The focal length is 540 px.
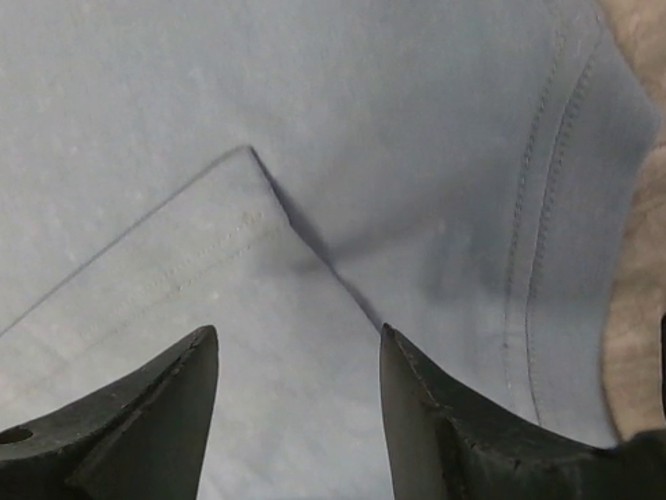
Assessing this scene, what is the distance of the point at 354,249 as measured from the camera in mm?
168

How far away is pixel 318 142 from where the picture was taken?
0.157 metres

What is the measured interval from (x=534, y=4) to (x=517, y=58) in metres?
0.012

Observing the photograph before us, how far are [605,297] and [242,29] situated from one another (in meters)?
0.128

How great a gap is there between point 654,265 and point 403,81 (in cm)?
8.6

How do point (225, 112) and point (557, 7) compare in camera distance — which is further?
point (225, 112)

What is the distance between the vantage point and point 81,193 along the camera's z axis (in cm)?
18.0

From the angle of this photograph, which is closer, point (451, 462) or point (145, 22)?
point (451, 462)

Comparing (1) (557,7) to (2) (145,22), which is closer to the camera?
(1) (557,7)

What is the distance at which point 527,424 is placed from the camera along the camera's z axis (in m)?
0.084

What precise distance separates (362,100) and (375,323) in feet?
0.229

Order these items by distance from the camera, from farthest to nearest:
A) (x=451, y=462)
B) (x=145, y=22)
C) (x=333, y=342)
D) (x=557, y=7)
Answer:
(x=333, y=342) → (x=145, y=22) → (x=557, y=7) → (x=451, y=462)

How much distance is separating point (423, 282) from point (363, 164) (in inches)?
1.60

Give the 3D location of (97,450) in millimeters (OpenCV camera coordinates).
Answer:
(-31, 27, 69)

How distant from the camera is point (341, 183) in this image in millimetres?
161

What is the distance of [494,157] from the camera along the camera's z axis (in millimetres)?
149

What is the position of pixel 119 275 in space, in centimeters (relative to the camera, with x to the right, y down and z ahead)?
(-7.6, 0.9, 18.9)

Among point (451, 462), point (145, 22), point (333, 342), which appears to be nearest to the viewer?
point (451, 462)

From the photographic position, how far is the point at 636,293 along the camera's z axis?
0.508ft

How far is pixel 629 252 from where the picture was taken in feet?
0.496

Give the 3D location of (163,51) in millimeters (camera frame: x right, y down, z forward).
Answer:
(-49, -58, 156)

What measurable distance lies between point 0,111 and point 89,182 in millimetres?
37

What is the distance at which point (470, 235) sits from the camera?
0.520 feet
